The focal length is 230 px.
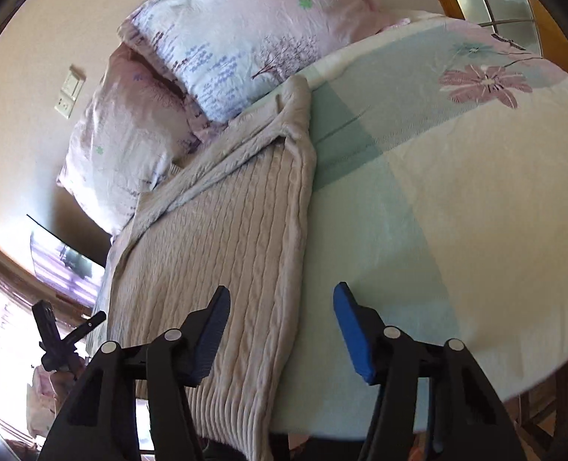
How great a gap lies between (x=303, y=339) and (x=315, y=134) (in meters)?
0.186

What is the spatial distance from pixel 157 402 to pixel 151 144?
50.8 cm

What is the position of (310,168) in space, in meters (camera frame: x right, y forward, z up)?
(0.021, 0.176, 0.049)

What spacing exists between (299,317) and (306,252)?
0.042 meters

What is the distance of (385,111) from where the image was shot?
0.558 ft

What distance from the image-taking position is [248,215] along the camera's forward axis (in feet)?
0.659

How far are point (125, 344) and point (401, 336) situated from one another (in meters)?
0.343

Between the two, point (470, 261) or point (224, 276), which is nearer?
point (470, 261)

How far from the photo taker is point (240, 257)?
18.1cm

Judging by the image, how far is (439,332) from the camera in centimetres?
7.8

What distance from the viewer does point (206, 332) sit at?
80mm

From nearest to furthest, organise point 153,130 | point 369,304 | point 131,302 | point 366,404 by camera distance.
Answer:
point 366,404, point 369,304, point 131,302, point 153,130

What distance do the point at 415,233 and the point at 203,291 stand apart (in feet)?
0.562

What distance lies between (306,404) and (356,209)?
120mm

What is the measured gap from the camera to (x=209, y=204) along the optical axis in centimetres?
26.9

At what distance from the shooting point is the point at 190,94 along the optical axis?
389mm

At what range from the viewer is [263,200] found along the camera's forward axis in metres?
0.197

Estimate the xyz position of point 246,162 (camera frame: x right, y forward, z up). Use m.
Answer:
(-0.045, 0.264, 0.082)

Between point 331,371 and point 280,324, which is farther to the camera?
point 280,324

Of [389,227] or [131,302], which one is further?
[131,302]

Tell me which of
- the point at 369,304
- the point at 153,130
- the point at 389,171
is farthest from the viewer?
the point at 153,130

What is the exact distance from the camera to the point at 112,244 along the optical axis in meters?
0.657

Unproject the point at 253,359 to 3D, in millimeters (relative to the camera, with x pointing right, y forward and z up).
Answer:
(-18, 123, -78)
